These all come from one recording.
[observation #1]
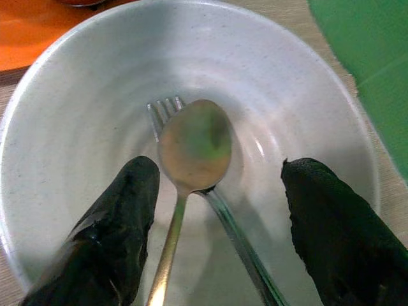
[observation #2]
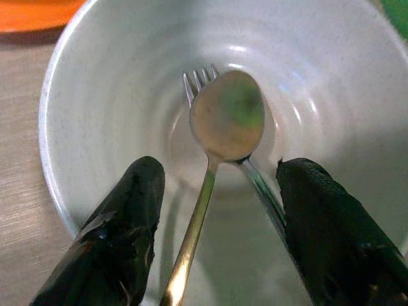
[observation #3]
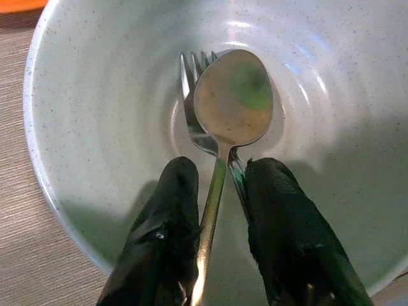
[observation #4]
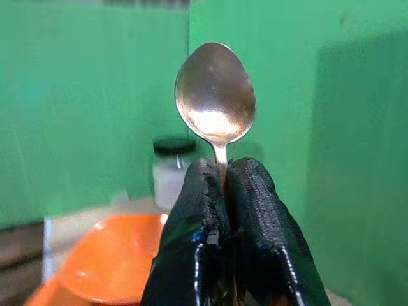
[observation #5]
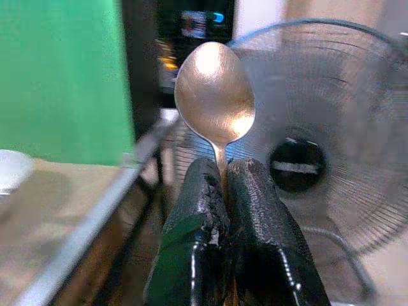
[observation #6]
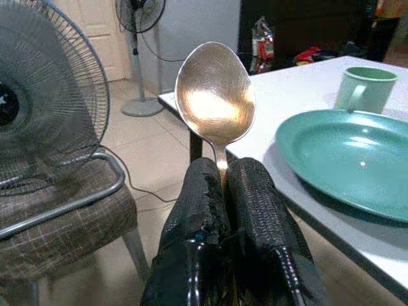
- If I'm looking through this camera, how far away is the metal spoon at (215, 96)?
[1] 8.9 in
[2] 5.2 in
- [2] 5.2 in
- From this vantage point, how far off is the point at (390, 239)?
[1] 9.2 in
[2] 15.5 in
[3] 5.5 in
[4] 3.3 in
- [1] 9.2 in
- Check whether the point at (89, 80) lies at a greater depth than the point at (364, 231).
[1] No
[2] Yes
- [2] Yes
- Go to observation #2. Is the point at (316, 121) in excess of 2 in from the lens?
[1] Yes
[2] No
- [1] Yes
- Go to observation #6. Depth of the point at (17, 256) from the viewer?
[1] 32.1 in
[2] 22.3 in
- [2] 22.3 in
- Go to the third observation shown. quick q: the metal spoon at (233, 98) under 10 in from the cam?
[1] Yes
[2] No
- [1] Yes
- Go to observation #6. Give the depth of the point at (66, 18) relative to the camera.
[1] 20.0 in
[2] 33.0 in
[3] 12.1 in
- [1] 20.0 in
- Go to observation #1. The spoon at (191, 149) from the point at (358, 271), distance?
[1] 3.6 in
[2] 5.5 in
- [1] 3.6 in
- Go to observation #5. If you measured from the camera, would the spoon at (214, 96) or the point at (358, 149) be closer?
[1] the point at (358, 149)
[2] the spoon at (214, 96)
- [2] the spoon at (214, 96)
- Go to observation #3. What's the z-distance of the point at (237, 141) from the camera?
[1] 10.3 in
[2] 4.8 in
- [2] 4.8 in
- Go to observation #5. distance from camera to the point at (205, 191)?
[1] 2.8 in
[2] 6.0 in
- [1] 2.8 in
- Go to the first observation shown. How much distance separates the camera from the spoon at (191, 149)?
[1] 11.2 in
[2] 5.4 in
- [2] 5.4 in
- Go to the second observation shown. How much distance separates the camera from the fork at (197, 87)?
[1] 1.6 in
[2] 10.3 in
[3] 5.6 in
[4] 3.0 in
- [3] 5.6 in
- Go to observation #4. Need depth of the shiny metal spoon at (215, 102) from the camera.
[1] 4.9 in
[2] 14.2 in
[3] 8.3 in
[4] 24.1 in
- [1] 4.9 in
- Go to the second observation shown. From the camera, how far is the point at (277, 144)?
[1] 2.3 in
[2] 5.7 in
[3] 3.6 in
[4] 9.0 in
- [2] 5.7 in
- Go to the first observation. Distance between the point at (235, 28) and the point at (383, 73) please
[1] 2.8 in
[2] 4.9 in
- [2] 4.9 in
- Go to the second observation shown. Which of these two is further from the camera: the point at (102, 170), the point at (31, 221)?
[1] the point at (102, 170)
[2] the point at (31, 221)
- [2] the point at (31, 221)
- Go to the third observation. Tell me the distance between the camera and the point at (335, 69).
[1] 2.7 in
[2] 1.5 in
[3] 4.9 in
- [3] 4.9 in
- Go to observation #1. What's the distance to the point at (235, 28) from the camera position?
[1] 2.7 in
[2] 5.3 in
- [2] 5.3 in
